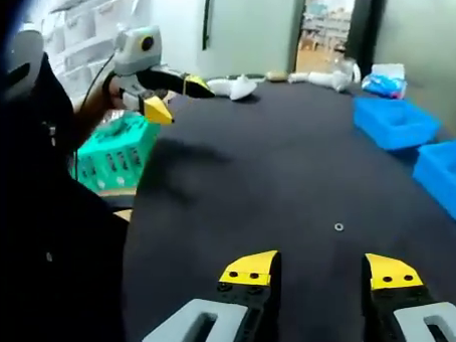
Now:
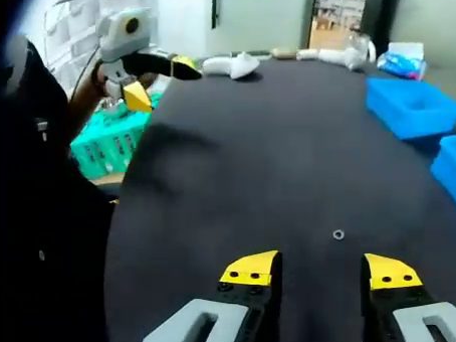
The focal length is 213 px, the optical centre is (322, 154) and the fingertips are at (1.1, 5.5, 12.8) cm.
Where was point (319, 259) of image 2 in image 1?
[318, 258]
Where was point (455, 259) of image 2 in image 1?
[439, 247]
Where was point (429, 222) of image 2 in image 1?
[416, 220]
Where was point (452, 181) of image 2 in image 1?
[431, 183]
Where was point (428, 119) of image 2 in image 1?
[409, 132]
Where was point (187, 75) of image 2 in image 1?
[199, 94]
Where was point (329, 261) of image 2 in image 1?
[329, 260]
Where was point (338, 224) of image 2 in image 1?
[337, 221]
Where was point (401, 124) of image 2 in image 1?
[385, 137]
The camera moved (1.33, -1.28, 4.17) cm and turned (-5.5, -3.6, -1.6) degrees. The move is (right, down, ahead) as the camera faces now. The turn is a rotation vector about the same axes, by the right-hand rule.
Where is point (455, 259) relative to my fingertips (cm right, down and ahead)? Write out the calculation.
Match in image 1: (439, 247)
Lens distortion: too large to triangulate
Depth ≈ 16.9 cm
Right of the camera ≈ 13.7 cm
Down from the camera ≈ 10.8 cm
From the fingertips = (right, down, depth) - fingertips = (13.7, 10.8, 16.9) - (1.1, 5.5, 12.8) = (12.6, 5.3, 4.1) cm
Is that point where the fingertips would close? no
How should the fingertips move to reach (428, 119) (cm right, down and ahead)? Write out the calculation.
Match in image 1: (409, 132)
Lens distortion: too large to triangulate
Depth ≈ 30.8 cm
Right of the camera ≈ 16.9 cm
Down from the camera ≈ -5.6 cm
From the fingertips = (right, down, depth) - fingertips = (16.9, -5.6, 30.8) - (1.1, 5.5, 12.8) = (15.8, -11.1, 18.0) cm
Is that point where the fingertips would close? no
